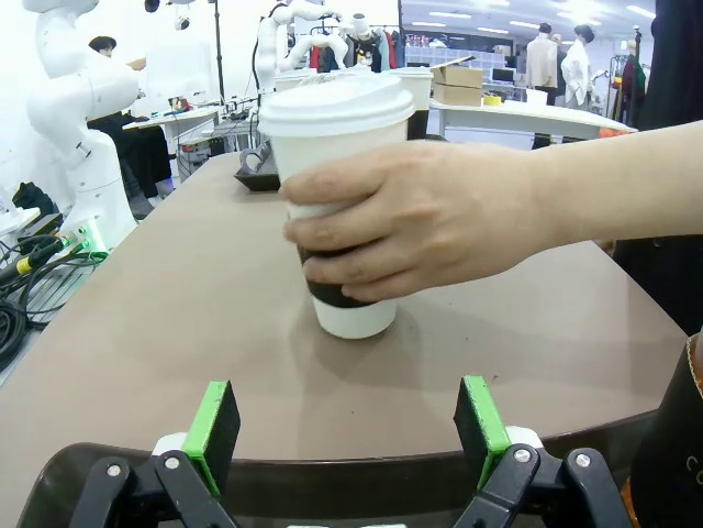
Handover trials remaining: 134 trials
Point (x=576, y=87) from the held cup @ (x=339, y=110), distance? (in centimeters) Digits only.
431.9
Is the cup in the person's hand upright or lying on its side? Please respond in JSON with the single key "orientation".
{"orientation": "upright"}
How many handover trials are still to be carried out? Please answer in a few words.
134 trials
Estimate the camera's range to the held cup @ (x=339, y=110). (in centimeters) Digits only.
19.5
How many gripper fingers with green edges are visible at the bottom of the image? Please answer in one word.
Two
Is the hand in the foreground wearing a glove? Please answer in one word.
No
